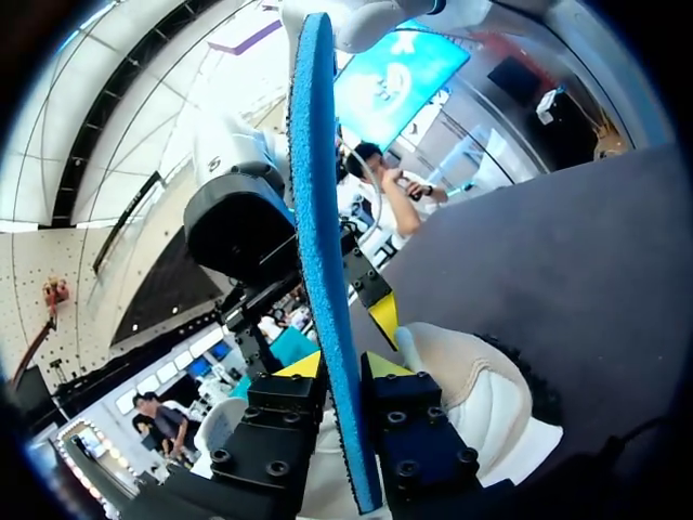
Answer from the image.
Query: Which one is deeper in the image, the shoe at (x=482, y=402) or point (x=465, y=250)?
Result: Point (x=465, y=250).
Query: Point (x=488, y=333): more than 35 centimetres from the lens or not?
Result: No.
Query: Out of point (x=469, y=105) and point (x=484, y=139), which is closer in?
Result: Point (x=469, y=105).
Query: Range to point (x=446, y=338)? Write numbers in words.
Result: Ten centimetres.
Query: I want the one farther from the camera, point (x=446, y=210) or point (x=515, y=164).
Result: Point (x=515, y=164).
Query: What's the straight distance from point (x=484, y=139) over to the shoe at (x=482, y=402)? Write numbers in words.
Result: Two hundred seventy-two centimetres.
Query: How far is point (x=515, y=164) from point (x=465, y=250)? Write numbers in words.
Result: One hundred sixty-four centimetres.
